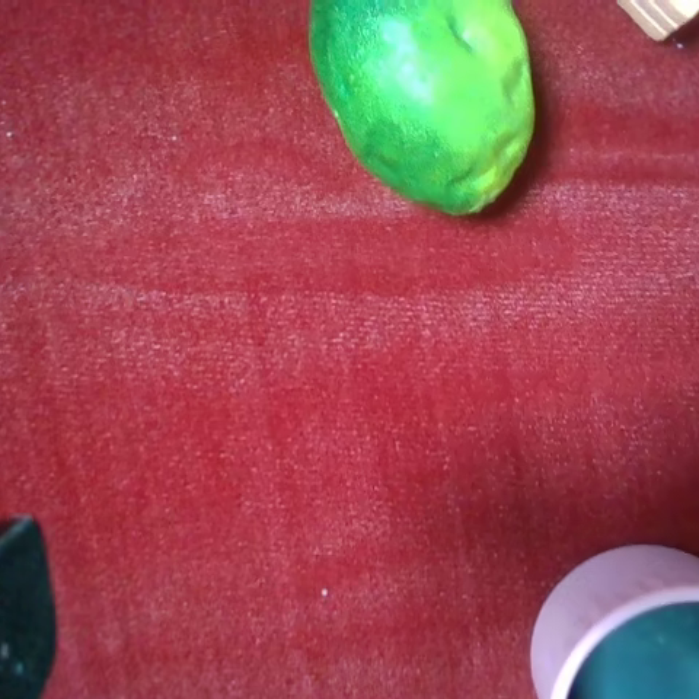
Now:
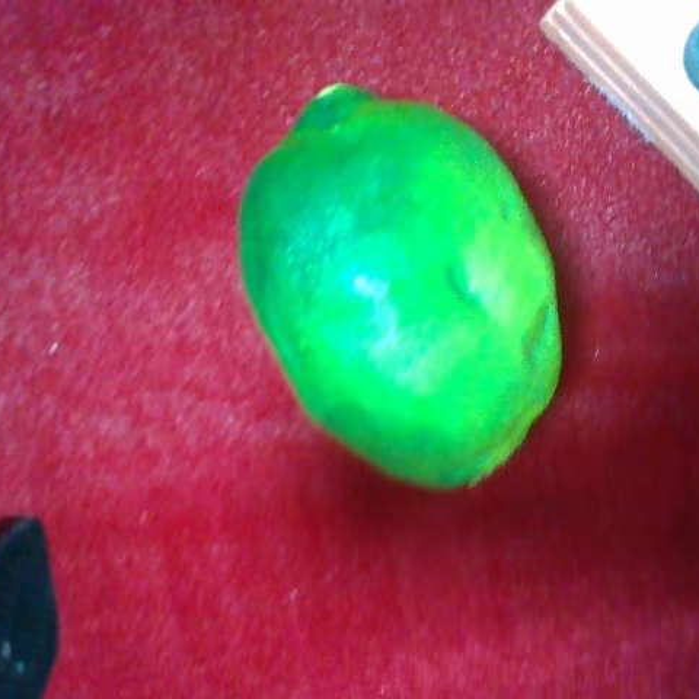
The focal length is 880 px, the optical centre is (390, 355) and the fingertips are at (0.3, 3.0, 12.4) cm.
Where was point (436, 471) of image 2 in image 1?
[443, 181]
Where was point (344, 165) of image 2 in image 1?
out of view
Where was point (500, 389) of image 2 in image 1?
[487, 110]
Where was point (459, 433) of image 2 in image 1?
[458, 140]
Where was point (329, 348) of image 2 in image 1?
[369, 74]
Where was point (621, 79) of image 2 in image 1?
out of view
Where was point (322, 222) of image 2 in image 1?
out of view
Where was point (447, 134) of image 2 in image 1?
out of view
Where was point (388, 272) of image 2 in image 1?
[409, 15]
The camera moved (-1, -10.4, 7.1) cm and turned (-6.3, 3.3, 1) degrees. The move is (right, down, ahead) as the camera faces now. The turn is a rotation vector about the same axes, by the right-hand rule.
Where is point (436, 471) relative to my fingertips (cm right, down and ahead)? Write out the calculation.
Match in image 1: (443, 181)
Lens distortion: small
Without the rotation = (443, 181) rotated by (6.3, -3.3, -1) degrees = (389, 78)
Parallax in y = 78 - 471 = -393 px
Pixels from centre = 78 - 355 = -277 px
Depth = (focal length * move down - pixels from centre * move ahead) / parallax = (880 * (-10.4) - (-277) * 7.1) / (-393) = (-9152 - (-1966.7)) / (-393) = -7185.3 / (-393) = 18.3 cm
Right of the camera = (x - centre x) * depth / focal length = (436 - 390) * 18.3 / 880 = 1.0 cm
Down from the camera = (y - centre y) * depth / focal length = (471 - 355) * 18.3 / 880 = 2.4 cm
Offset = (right, down, depth) - fingertips = (1.0, 2.4, 18.3) - (0.3, 3.0, 12.4) = (0.7, -0.6, 5.9) cm
If I closed now, would that point be between the fingertips? no
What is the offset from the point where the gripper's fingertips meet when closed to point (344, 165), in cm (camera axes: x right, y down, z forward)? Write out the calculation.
Match in image 1: out of view, so can't triangulate
Estimated depth ≈ 16.5 cm
Right of the camera = (x - centre x) * depth / focal length = (344 - 390) * 16.5 / 880 = -0.9 cm
Down from the camera = (y - centre y) * depth / focal length = (165 - 355) * 16.5 / 880 = -3.6 cm
Offset = (right, down, depth) - fingertips = (-0.9, -3.6, 16.5) - (0.3, 3.0, 12.4) = (-1.2, -6.6, 4.1) cm
If I closed now, would that point be between the fingertips? no
